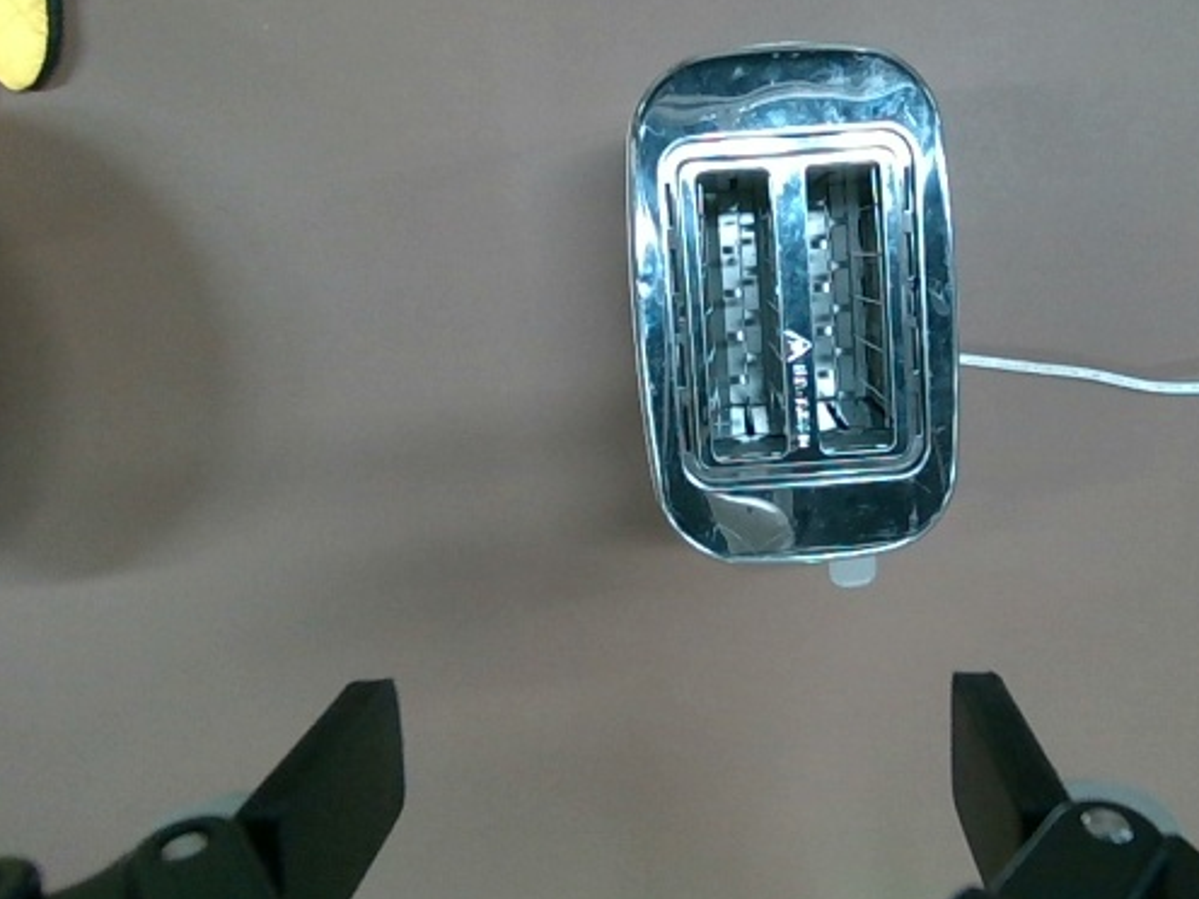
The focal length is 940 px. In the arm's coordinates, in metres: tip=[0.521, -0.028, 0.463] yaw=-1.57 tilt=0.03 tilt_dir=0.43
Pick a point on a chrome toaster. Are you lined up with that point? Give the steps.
Chrome toaster: pixel (789, 177)
Where the gripper would land: (718, 420)
Error right in the image ~ 0.035 m
Error up in the image ~ 0.116 m
Image right, in the arm's axes = (cos(yaw), sin(yaw)) = (cos(-1.57), sin(-1.57)) = (0.001, -1.000)
Image up, in the arm's axes = (-sin(yaw), cos(yaw)) = (1.000, 0.001)
Move = error right * image right + error up * image up = 0.035 * (0.001, -1.000) + 0.116 * (1.000, 0.001) = (0.116, -0.035) m
Goal = tip + move = (0.521, -0.028) + (0.116, -0.035) = (0.637, -0.063) m
Distance to move = sqrt(0.116**2 + (-0.035)**2) = 0.121 m
Lined up (within 0.02 m)? 0.121 >= 0.02, so no
